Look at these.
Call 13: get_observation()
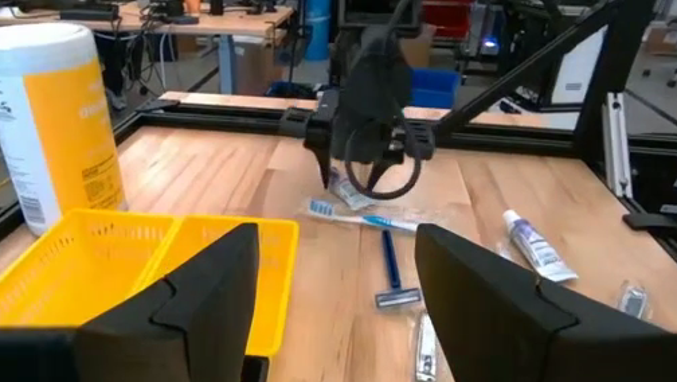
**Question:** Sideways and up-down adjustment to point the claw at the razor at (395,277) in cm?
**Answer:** right: 8.1 centimeters and down: 18.5 centimeters

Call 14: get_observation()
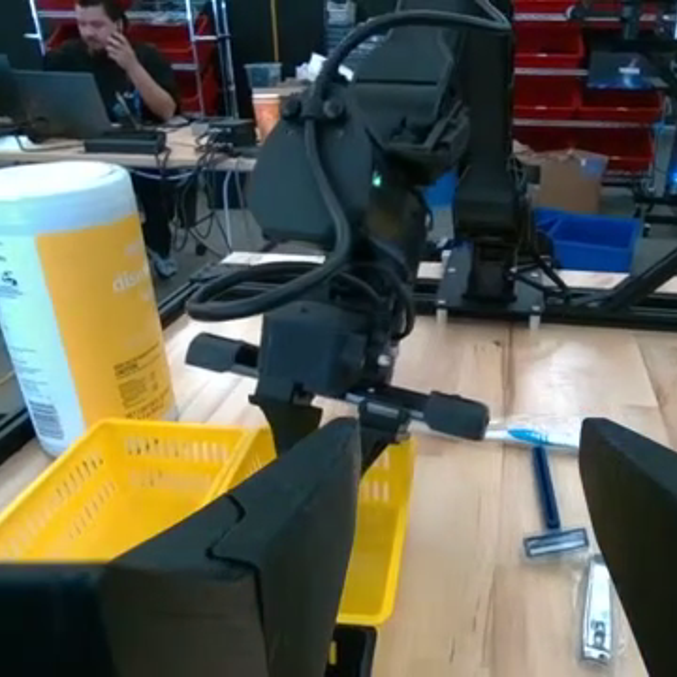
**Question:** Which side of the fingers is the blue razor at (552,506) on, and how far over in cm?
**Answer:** right: 8.1 centimeters

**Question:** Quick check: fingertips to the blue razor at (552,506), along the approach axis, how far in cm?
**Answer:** about 26.3 centimeters

